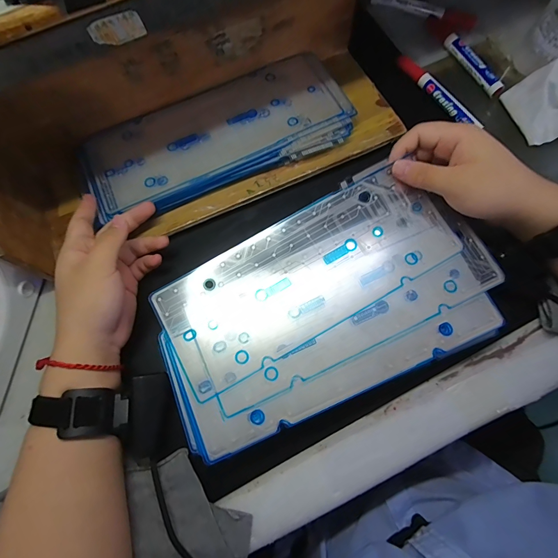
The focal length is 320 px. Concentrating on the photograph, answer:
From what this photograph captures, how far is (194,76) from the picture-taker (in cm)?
36.5

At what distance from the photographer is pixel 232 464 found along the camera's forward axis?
0.969ft

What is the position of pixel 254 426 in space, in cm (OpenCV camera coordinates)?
(-2.0, 12.4, 26.8)

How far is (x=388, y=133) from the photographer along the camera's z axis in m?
0.375

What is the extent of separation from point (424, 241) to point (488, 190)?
6.6 centimetres

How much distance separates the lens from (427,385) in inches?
12.39

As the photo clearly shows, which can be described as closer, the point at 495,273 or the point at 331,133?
the point at 495,273

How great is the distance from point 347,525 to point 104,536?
264mm

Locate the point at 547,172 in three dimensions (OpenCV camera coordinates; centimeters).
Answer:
(32.1, -12.7, 38.1)

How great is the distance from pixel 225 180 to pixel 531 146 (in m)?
0.366

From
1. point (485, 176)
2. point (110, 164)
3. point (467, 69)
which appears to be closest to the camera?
point (485, 176)

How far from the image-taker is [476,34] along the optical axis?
43.4 centimetres

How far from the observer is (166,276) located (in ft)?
1.157

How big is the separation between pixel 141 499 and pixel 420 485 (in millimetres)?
301

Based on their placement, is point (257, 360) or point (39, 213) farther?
point (39, 213)

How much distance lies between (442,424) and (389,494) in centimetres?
13.5

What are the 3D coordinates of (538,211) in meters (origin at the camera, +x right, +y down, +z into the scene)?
(0.218, -0.056, 0.269)

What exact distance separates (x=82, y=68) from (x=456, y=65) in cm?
44.5

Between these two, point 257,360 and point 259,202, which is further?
point 259,202

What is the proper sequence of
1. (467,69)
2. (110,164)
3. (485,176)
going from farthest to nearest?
(467,69) → (110,164) → (485,176)

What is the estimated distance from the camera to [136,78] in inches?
13.41

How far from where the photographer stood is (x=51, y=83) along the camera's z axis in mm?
307

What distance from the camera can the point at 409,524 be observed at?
1.138ft
